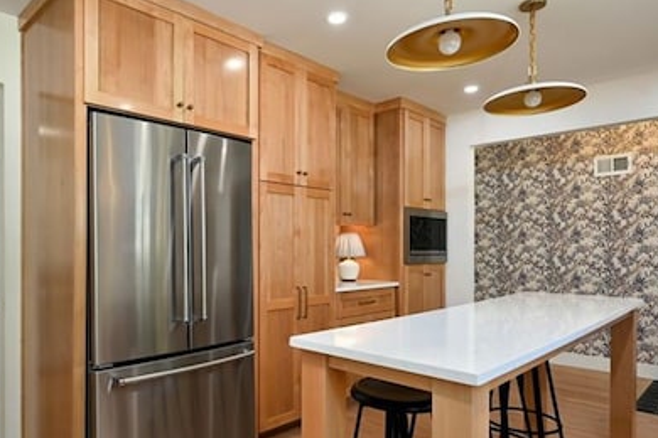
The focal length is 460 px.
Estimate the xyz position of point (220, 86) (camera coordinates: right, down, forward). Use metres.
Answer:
(-0.63, -0.75, 2.60)

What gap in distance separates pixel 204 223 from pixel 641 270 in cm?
425

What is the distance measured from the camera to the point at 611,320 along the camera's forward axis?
7.54ft

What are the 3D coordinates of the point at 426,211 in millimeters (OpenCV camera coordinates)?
(925, -60, 4688)

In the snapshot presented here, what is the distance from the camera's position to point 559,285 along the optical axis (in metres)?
5.05

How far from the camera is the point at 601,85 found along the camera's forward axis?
13.6 ft

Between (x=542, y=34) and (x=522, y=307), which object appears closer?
(x=522, y=307)

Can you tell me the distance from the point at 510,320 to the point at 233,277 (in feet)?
4.61

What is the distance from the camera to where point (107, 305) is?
1960 mm

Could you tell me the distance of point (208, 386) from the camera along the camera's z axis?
233 centimetres

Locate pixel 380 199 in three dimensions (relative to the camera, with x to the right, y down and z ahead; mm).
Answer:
(461, -171, 4469)

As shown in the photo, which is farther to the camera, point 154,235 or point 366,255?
point 366,255

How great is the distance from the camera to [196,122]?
2.43m

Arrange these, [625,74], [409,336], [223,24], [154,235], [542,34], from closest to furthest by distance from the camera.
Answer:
[409,336] < [154,235] < [223,24] < [542,34] < [625,74]

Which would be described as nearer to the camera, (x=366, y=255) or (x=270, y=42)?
(x=270, y=42)

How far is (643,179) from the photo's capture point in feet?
15.5

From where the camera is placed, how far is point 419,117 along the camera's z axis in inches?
184

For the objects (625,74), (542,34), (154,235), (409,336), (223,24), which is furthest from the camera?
(625,74)

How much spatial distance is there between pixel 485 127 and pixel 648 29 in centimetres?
174

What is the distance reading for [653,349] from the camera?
15.0 feet

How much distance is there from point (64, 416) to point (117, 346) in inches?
15.5

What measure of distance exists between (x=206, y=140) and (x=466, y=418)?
184cm

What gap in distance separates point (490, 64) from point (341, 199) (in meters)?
1.51
